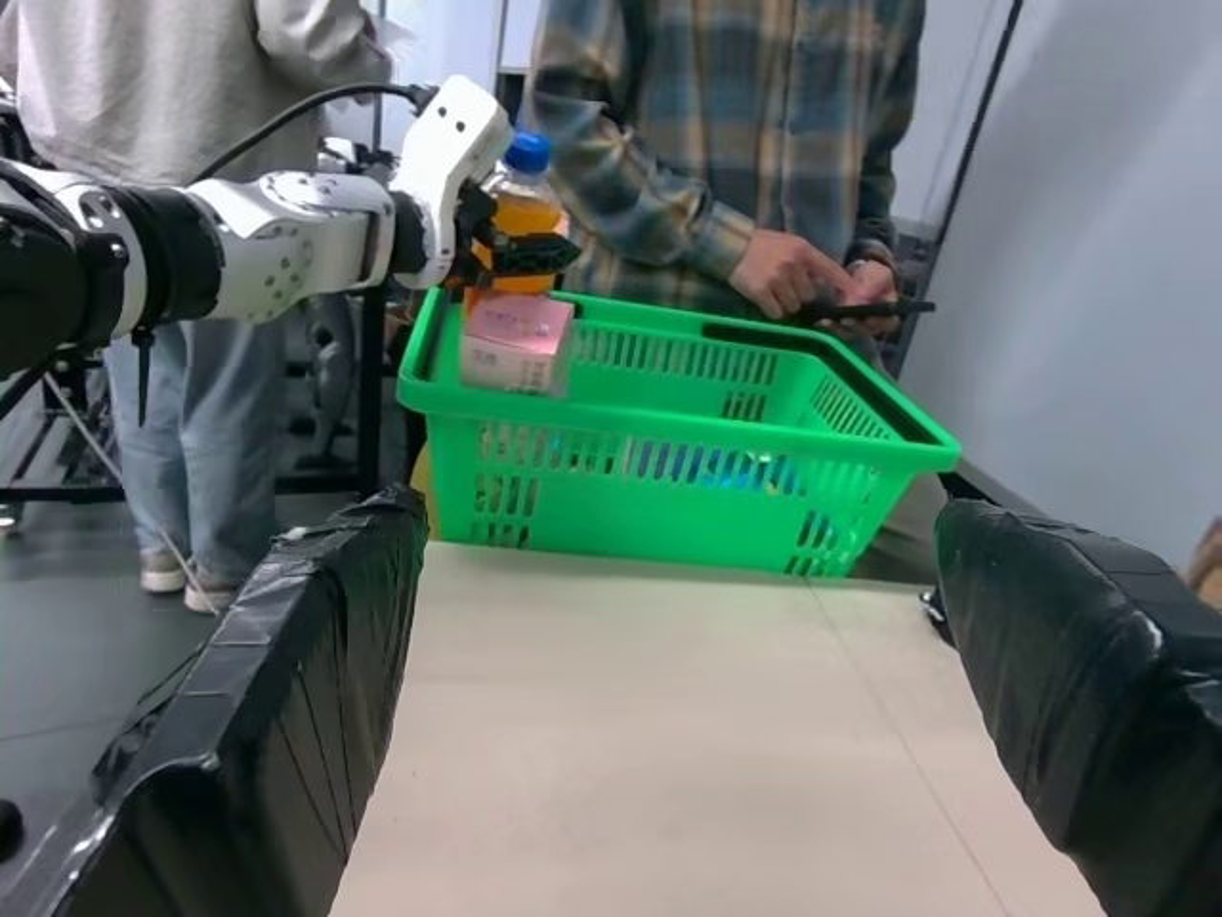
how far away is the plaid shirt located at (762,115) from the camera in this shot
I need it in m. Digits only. 0.868
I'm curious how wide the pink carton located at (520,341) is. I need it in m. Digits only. 0.074
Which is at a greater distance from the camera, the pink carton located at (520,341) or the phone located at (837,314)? phone
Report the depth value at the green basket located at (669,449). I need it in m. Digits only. 0.541
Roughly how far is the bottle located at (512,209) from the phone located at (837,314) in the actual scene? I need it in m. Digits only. 0.484
